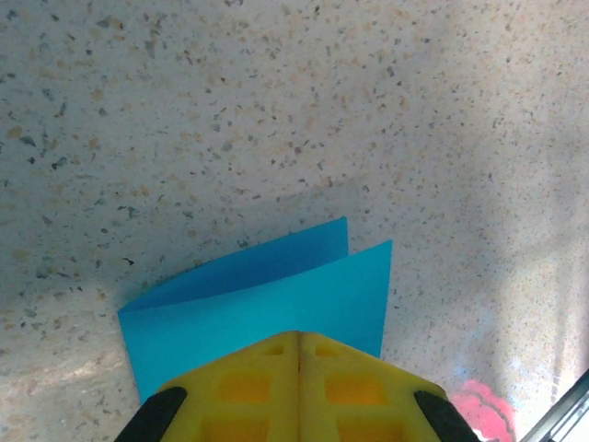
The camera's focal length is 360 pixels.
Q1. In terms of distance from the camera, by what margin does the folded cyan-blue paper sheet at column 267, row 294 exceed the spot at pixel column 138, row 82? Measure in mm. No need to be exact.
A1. The folded cyan-blue paper sheet at column 267, row 294 is farther by 44 millimeters.

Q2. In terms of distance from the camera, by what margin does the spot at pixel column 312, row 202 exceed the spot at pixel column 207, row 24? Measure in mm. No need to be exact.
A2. The spot at pixel column 312, row 202 is farther by 38 millimeters.

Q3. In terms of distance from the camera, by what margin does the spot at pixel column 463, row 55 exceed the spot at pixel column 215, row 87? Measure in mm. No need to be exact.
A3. The spot at pixel column 463, row 55 is farther by 70 millimeters.

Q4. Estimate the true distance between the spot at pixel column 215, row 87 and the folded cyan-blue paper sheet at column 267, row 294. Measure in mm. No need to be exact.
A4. 79 millimeters or so.

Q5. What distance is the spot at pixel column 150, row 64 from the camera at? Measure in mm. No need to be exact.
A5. 101 millimeters, roughly.

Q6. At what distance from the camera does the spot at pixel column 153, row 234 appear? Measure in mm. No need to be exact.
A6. Estimated at 111 millimeters.

